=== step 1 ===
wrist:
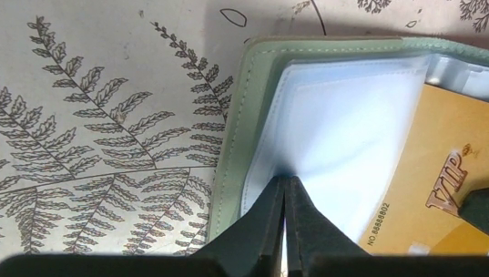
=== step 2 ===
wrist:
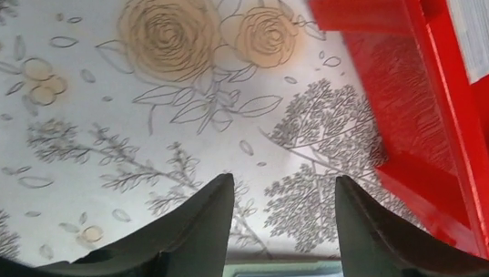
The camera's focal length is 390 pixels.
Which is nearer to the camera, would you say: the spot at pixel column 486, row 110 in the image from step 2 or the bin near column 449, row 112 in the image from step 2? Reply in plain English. Should be the bin near column 449, row 112 in the image from step 2.
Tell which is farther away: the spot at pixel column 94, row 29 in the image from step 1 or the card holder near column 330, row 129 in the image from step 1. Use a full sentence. The card holder near column 330, row 129 in the image from step 1 is the farther one.
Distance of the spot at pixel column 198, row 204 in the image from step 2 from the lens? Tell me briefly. It's about 4.5 inches away.
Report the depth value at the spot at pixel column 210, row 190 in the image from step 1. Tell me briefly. About 5.8 inches from the camera.
